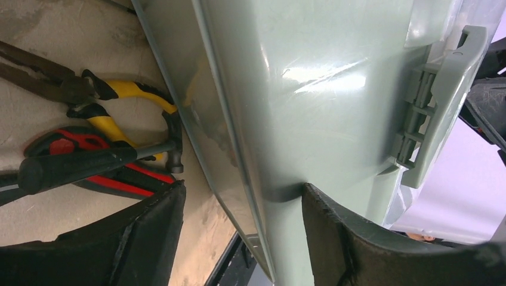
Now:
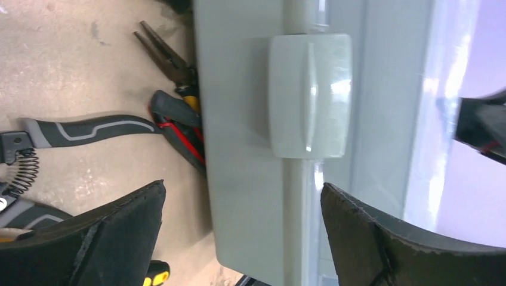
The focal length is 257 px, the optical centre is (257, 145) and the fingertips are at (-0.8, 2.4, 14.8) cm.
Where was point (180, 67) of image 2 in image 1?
[64, 78]
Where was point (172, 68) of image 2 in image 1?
[47, 86]
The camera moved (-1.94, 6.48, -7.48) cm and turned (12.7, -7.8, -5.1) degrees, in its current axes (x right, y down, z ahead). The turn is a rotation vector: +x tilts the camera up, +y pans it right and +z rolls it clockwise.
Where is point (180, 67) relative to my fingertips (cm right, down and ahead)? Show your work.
Same point in image 1: (64, 78)
Lens distortion: small
Corrected for the turn = (64, 78) rotated by (-12.7, 7.8, 5.1) degrees = (123, 126)
Disparity in y = 126 − 67 = 59 px
Pixels from centre = 126 − 145 = -19 px
Depth = (focal length × move down − pixels from centre × move ahead) ÷ disparity = (257 × 6.48 − (-19) × (-7.48)) ÷ 59 = (1665.36 − 142.12) ÷ 59 = 1523.24 ÷ 59 = 25.8 cm
Right of the camera = (x − centre x) × depth ÷ focal length = (180 − 257) × 25.8 ÷ 257 = -7.7 cm
Down from the camera = (y − centre y) × depth ÷ focal length = (67 − 145) × 25.8 ÷ 257 = -7.8 cm
From the fingertips = (right, down, depth) − fingertips = (-7.7, -7.8, 25.8) − (-0.8, 2.4, 14.8) = (-6.9, -10.2, 11.0) cm
Between the fingers? no
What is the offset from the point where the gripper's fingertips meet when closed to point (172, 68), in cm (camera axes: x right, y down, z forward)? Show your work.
Same point in image 1: (47, 86)
Lens distortion: small
Corrected for the turn = (47, 86) rotated by (-12.7, 7.8, 5.1) degrees = (108, 132)
Disparity in x = 108 − 172 = -64 px
Pixels from centre = 108 − 257 = -149 px
Depth = (focal length × move right − pixels from centre × move ahead) ÷ disparity = (257 × (-1.94) − (-149) × (-7.48)) ÷ (-64) = (-498.58 − 1114.52) ÷ (-64) = -1613.1 ÷ (-64) = 25.2 cm
Right of the camera = (x − centre x) × depth ÷ focal length = (172 − 257) × 25.2 ÷ 257 = -8.3 cm
Down from the camera = (y − centre y) × depth ÷ focal length = (68 − 145) × 25.2 ÷ 257 = -7.6 cm
From the fingertips = (right, down, depth) − fingertips = (-8.3, -7.6, 25.2) − (-0.8, 2.4, 14.8) = (-7.5, -10.0, 10.4) cm
Between the fingers? no
